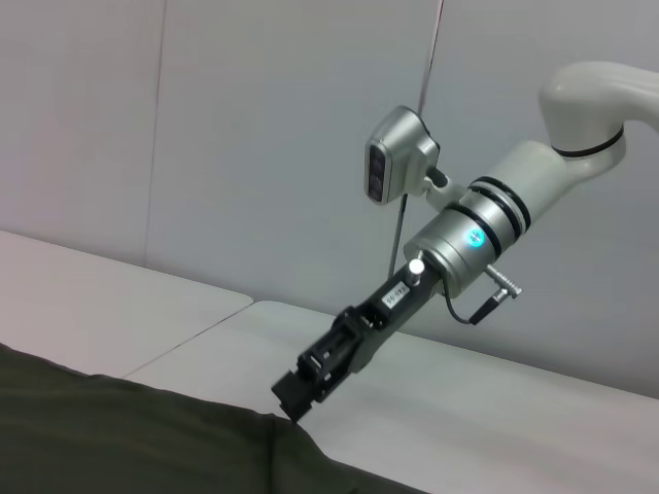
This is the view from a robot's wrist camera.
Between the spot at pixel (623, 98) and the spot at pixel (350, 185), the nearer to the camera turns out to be the spot at pixel (623, 98).
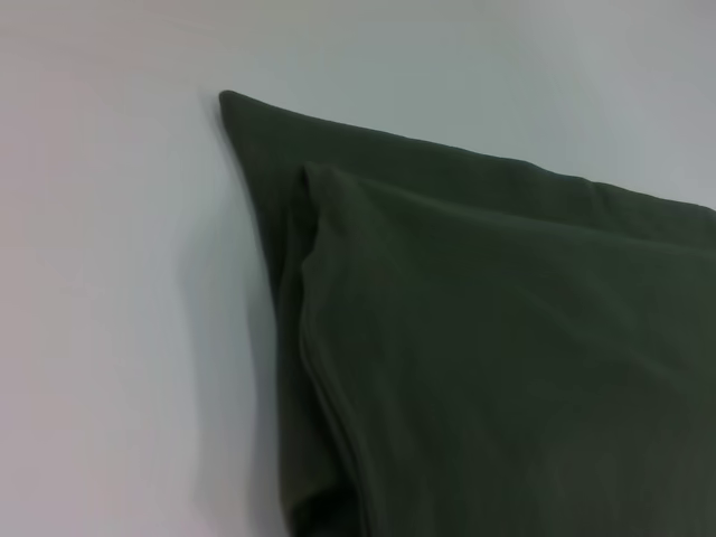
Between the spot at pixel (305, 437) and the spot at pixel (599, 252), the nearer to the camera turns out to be the spot at pixel (305, 437).
